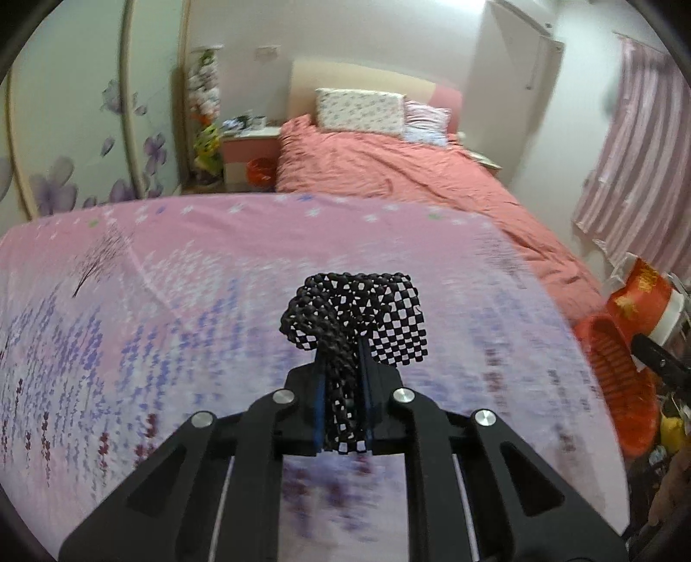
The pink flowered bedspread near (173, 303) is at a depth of 20.6 centimeters.
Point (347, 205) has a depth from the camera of 37.0 centimeters.
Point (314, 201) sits 36.5 centimeters from the camera.
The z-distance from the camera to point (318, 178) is 104.1 centimeters.
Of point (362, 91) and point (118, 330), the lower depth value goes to point (118, 330).
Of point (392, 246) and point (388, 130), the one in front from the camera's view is point (392, 246).
